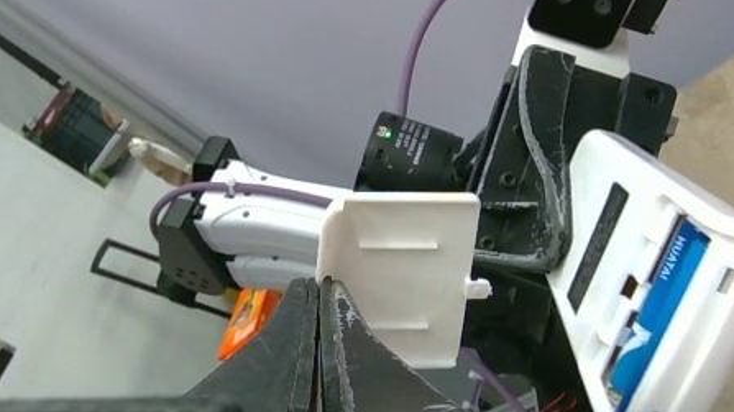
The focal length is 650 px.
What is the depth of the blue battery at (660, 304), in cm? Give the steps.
Actual span: about 4.0 cm
Endpoints: (619, 396), (696, 227)
Apparent span = sqrt((696 - 619)^2 + (396 - 227)^2) = 186 px
Depth = focal length * actual span / apparent span = 650 * 4.0 / 186 = 14.0 cm
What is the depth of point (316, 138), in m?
0.78
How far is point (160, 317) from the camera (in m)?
2.67
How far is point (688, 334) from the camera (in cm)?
12.4
